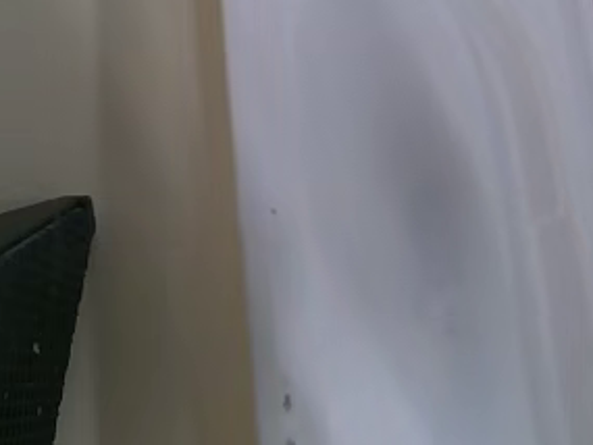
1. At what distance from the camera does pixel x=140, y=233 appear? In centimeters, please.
10.1 centimeters
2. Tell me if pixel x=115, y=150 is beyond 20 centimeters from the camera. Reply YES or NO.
NO
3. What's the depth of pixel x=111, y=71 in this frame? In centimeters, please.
10.3 centimeters
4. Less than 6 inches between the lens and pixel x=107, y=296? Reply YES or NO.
YES
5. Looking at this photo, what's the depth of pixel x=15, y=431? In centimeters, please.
7.8 centimeters
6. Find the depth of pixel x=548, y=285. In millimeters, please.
141 millimeters
